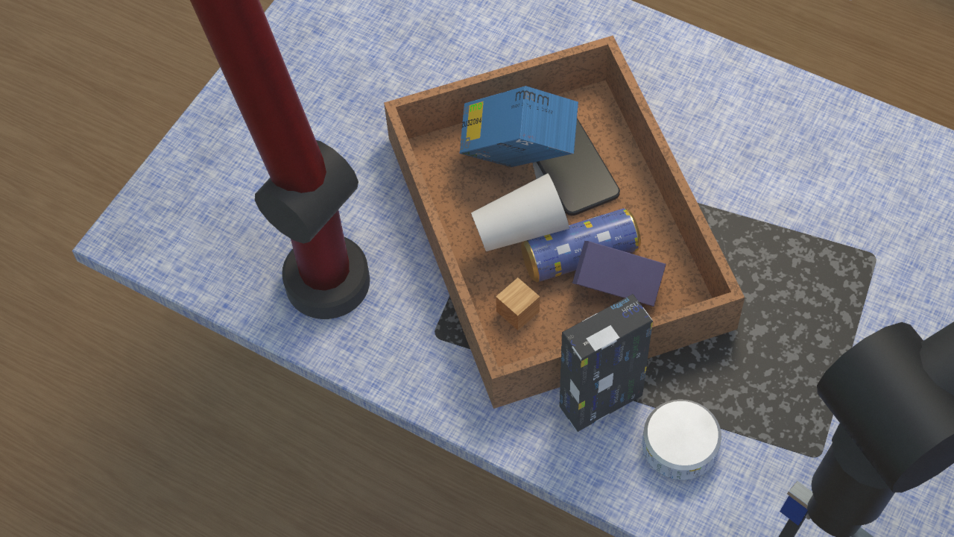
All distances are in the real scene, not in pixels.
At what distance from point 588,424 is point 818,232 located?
1.253 feet

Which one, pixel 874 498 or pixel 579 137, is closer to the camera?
pixel 874 498

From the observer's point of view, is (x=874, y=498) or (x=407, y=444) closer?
(x=874, y=498)

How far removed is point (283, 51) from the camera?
79.34 inches

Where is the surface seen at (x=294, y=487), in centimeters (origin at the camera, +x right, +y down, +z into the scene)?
(-31.0, 37.2, 260.7)

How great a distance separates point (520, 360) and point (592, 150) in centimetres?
34.1

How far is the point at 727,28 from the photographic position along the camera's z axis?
3.084 metres

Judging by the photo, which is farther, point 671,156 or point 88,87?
point 88,87

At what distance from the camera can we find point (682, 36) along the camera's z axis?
2007 millimetres

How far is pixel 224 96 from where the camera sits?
6.498ft

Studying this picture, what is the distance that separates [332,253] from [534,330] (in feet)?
0.832

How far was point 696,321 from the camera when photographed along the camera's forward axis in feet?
5.666

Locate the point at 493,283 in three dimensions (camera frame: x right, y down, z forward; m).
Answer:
(0.019, 0.017, 1.821)

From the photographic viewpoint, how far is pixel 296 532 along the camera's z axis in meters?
2.565

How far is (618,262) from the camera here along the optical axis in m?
1.766

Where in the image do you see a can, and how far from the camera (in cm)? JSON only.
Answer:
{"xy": [681, 439], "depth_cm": 167.5}

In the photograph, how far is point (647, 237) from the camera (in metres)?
1.846

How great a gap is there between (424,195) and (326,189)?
0.196 metres
